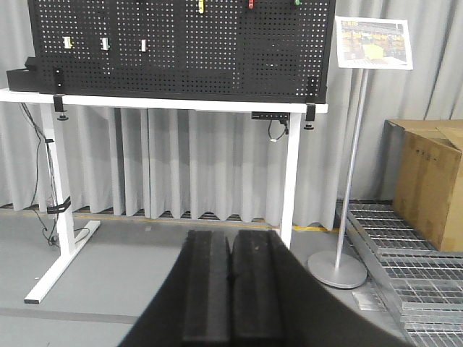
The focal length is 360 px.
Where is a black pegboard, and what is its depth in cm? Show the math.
Position in the image: (234, 52)
Edge pixels: (35, 51), (329, 51)
Apparent size = 329 − 35 = 294 px
Physical size ≈ 98.4 cm
Distance = focal length × physical size ÷ apparent size = 360 × 98.4 ÷ 294 = 120.5 cm
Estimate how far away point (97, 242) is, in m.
1.937
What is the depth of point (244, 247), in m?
0.100
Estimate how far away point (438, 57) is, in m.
1.990
